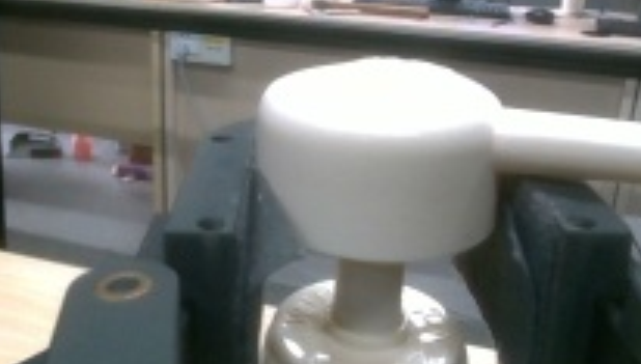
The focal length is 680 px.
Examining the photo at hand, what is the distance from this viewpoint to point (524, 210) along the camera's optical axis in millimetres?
85

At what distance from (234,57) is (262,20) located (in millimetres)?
474

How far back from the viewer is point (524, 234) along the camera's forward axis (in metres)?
0.084

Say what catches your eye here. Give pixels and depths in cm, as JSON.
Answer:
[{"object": "spout", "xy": [602, 147], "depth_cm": 8.3}]

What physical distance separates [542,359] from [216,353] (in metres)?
0.037

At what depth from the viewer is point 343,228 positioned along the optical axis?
0.084m

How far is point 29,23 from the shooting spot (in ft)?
6.064

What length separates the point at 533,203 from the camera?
8.3 cm

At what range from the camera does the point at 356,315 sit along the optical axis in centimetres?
9.3

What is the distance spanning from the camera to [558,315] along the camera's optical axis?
0.078m

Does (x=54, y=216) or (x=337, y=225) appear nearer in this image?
(x=337, y=225)

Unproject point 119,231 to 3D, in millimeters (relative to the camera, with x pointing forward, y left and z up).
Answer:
(2060, 614, -149)

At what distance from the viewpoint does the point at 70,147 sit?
8.628 ft

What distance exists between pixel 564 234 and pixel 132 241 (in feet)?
6.702

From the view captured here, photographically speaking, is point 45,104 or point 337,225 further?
point 45,104

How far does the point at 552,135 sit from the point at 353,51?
1.552 meters

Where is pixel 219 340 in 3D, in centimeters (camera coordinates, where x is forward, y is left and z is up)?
(7.7, 1.1, -1.8)

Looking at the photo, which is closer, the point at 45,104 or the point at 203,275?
the point at 203,275
